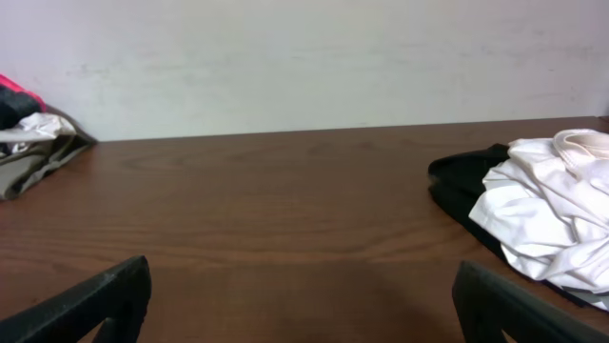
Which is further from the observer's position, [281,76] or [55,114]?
[55,114]

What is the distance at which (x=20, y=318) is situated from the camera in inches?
2.30

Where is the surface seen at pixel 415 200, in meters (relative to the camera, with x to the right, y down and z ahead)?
(0.149, 0.040, 0.403)

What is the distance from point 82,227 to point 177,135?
277mm

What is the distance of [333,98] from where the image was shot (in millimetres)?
586

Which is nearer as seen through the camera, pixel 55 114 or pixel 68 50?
pixel 68 50

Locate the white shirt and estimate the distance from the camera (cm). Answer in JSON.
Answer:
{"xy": [552, 210], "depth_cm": 27.6}

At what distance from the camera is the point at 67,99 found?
0.599 metres

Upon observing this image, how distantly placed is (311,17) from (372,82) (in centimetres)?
15.7

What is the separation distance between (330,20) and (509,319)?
53.2 centimetres

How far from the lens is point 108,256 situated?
0.350m

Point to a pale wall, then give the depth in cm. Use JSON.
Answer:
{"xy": [304, 57], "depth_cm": 55.0}

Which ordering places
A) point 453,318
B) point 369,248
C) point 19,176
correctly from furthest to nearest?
point 19,176 > point 369,248 > point 453,318

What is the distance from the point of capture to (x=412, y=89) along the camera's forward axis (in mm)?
573

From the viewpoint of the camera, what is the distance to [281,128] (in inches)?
24.36

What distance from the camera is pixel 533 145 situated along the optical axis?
327mm

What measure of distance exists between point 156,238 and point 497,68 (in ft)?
2.019

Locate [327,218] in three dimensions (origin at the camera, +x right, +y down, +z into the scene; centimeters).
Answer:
(3.3, 6.0, 38.4)

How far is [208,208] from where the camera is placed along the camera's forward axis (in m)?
0.417
